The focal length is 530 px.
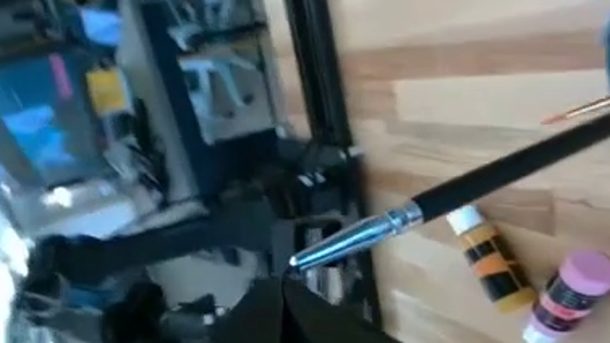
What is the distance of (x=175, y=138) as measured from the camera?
99.1 centimetres

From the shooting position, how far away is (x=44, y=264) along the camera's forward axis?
21.04 inches

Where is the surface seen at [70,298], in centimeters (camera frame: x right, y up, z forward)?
(-21.5, -11.7, 45.2)

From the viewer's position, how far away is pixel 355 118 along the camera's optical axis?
2.213ft

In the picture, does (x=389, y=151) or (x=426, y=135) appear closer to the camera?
(x=426, y=135)

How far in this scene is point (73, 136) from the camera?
1.107 metres

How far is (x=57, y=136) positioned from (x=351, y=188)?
70.1 centimetres

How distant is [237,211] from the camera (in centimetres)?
63.6

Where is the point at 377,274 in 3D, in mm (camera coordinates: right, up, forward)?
(96, -141, 728)

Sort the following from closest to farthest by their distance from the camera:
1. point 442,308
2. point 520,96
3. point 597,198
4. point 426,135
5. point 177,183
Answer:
point 597,198
point 520,96
point 426,135
point 442,308
point 177,183

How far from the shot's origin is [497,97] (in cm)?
46.5

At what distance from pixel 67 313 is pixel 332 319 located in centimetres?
42.9

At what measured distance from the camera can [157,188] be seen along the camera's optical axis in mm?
1165

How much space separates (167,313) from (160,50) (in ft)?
2.371

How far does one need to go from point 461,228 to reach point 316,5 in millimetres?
319

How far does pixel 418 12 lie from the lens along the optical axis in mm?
520

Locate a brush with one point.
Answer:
(507, 175)

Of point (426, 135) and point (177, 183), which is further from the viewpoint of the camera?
point (177, 183)
